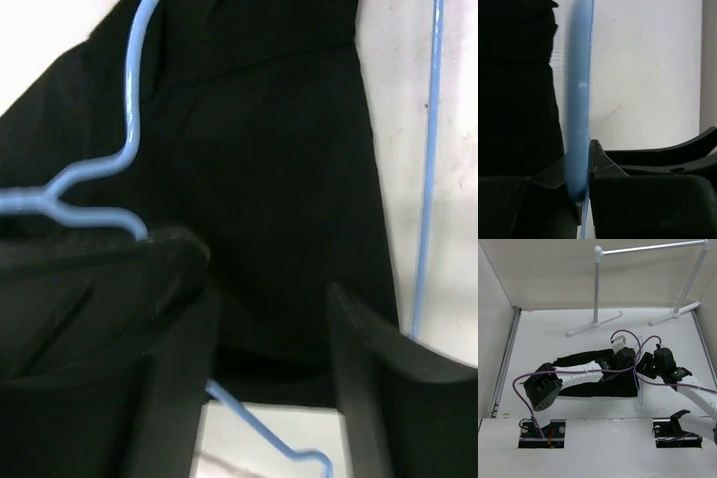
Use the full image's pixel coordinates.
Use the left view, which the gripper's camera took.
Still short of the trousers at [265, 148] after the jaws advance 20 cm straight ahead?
nope
